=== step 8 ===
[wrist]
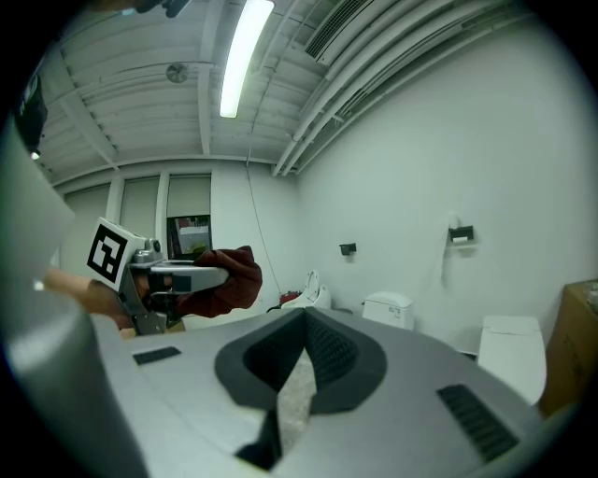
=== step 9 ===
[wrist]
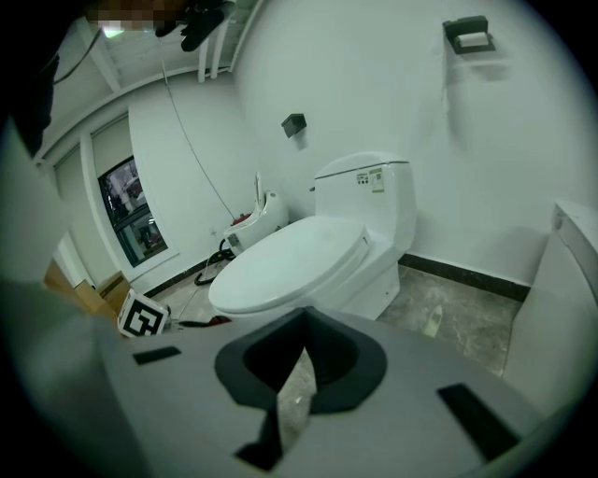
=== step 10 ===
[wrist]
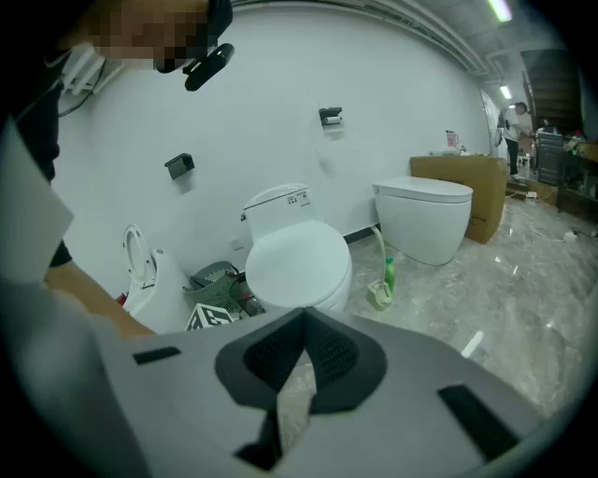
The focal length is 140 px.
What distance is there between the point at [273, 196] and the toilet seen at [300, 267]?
The vector from the point at [273, 196] to the toilet seen at [300, 267] has a length of 0.47 metres.
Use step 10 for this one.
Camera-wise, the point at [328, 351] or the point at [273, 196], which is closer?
When the point at [328, 351] and the point at [273, 196] are compared by distance to the camera, the closer is the point at [328, 351].
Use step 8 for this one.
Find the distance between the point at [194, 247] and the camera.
The camera sees the point at [194, 247] at a depth of 2.07 metres.
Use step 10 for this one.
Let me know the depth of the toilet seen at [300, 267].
The toilet seen at [300, 267] is at a depth of 0.38 metres.
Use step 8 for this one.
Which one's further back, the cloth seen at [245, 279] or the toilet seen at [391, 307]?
Comparing the toilet seen at [391, 307] and the cloth seen at [245, 279], the more distant object is the toilet.
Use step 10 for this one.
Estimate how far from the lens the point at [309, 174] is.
The distance between the lens and the point at [309, 174] is 1.00 metres.
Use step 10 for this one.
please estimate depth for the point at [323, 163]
The distance from the camera to the point at [323, 163] is 0.99 metres.
